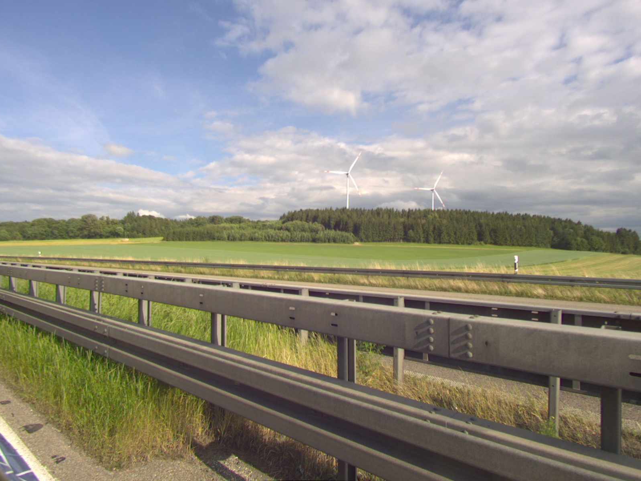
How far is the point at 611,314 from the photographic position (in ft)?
32.0

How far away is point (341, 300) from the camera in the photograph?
506 inches

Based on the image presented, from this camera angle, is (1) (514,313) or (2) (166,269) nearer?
(1) (514,313)

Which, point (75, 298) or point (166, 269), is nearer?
point (75, 298)

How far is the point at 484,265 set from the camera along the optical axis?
15.9 meters

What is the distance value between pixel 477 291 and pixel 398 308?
5309 mm

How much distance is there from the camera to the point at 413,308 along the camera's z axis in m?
11.0

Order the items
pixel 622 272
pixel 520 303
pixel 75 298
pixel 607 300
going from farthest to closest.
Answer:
pixel 622 272 > pixel 607 300 > pixel 520 303 > pixel 75 298

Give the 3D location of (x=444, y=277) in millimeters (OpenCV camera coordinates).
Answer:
(4941, 1424, 16155)

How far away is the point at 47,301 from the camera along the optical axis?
5854 mm

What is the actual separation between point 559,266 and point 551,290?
90 centimetres

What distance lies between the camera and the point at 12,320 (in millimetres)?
6303

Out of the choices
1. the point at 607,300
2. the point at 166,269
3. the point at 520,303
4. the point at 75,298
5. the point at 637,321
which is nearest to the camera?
the point at 75,298

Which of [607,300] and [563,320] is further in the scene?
[607,300]

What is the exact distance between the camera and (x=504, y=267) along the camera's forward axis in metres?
16.1

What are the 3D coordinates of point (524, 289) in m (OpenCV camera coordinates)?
(7.09, 1.66, 14.13)

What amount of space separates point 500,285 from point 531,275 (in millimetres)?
1125

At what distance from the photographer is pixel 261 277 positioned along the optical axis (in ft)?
74.4

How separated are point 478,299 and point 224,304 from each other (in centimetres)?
784

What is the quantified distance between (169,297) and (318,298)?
513 cm

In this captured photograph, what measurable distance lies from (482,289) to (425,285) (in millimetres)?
2264

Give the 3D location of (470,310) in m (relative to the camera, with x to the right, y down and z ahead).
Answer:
(3.93, 1.78, 10.60)

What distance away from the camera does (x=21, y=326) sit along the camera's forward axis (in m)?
5.52
